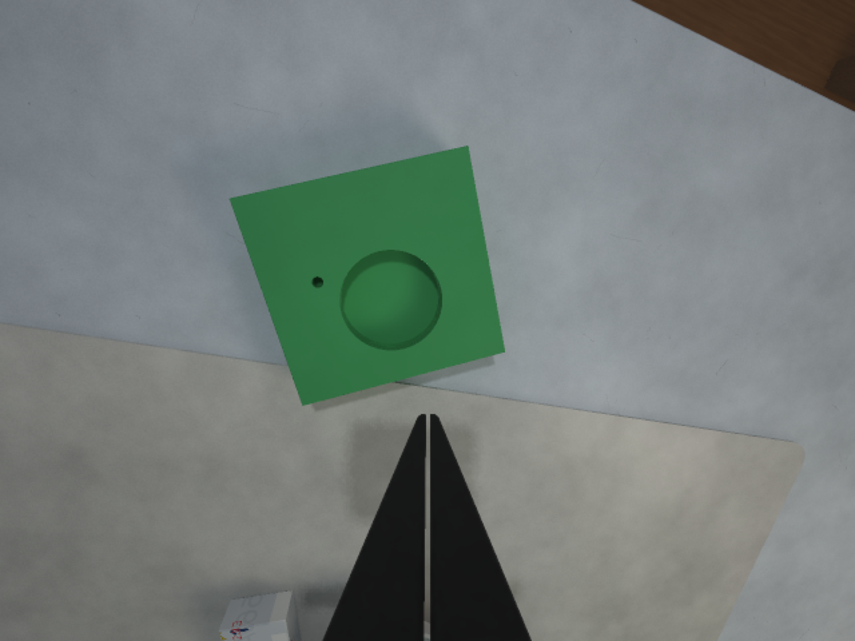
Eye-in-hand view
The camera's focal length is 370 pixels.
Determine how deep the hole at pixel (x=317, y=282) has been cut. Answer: Approx. 0.6 cm
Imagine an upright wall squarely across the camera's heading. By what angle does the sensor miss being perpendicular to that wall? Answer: Approx. 16 degrees
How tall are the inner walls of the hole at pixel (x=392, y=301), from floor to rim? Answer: Approx. 1.2 cm
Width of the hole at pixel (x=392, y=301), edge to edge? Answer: Approx. 5.1 cm
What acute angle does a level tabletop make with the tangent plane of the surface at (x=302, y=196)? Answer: Approx. 0 degrees
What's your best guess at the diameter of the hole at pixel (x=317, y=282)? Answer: Approx. 0.5 cm
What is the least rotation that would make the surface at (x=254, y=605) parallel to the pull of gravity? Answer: Approx. 0 degrees
